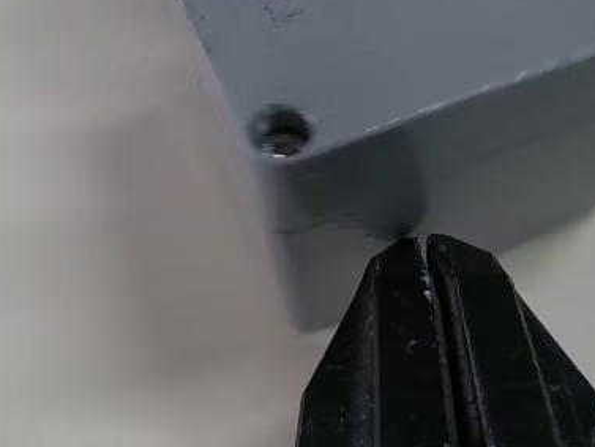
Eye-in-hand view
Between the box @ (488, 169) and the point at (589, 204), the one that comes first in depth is the box @ (488, 169).
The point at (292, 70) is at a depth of 79 millimetres.
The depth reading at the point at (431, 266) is 80 millimetres.
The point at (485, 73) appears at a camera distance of 76 millimetres.
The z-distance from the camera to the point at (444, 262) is 77 millimetres.
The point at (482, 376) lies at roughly 61 millimetres from the camera.
